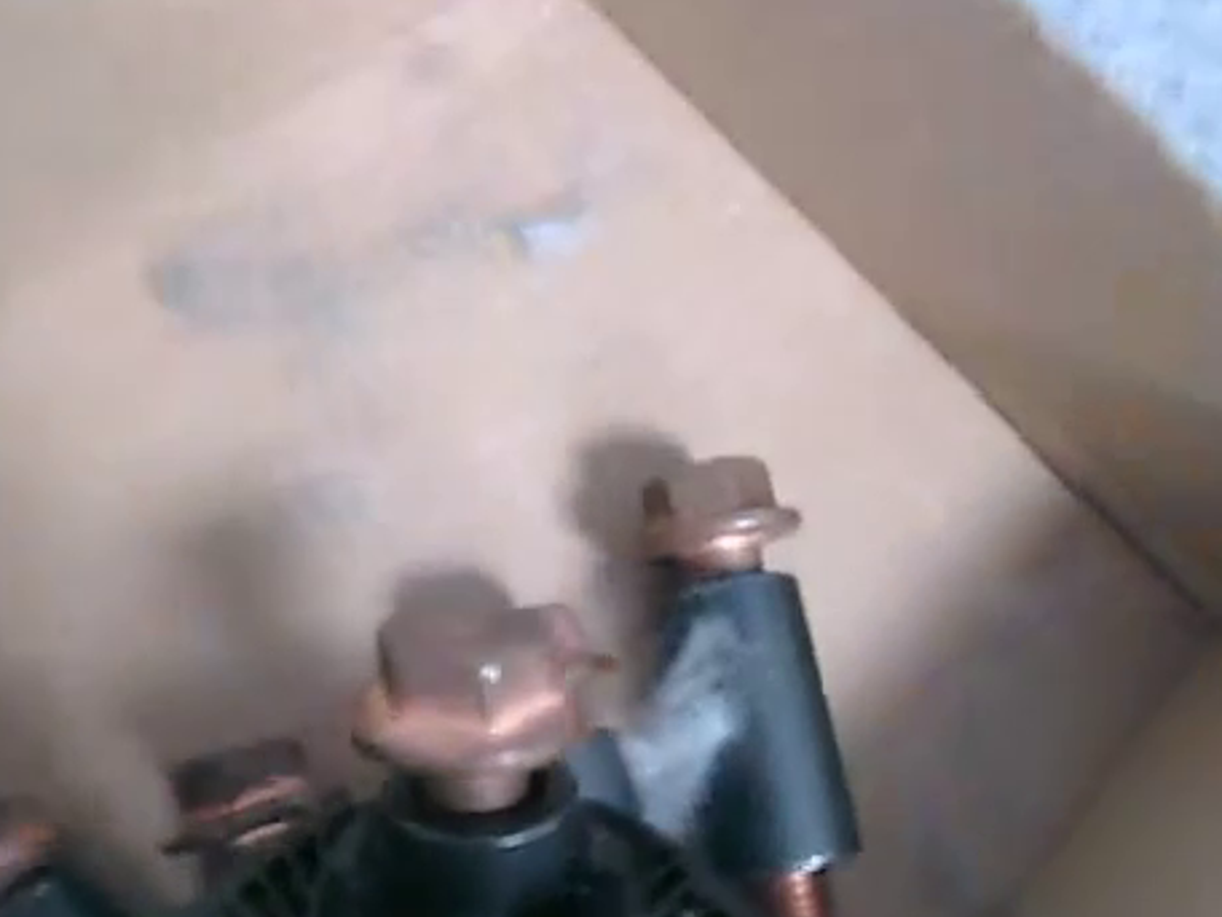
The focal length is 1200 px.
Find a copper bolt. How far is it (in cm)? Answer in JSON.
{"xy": [714, 513], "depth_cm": 15.8}
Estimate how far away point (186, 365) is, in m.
0.163
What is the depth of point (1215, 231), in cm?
13.7
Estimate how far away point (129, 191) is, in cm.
15.6
